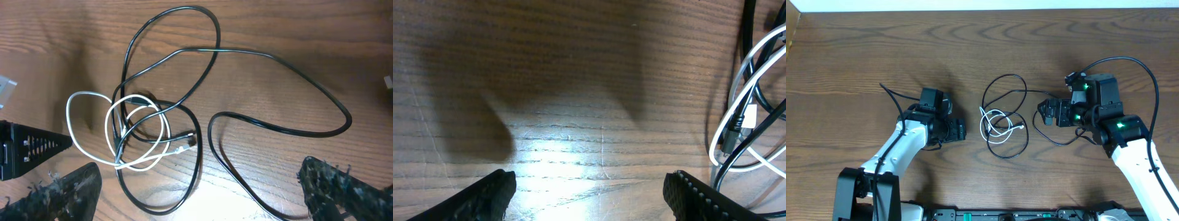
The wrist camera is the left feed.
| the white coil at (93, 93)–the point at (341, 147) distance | 14.3 in |
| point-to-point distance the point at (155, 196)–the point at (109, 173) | 3.5 in |
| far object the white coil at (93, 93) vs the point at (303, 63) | the white coil at (93, 93) |
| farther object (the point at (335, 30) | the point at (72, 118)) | the point at (72, 118) |
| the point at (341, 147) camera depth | 8.2 in |
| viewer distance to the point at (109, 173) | 12.5 in |
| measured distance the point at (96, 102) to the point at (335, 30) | 14.0 in |
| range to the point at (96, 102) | 13.4 in |
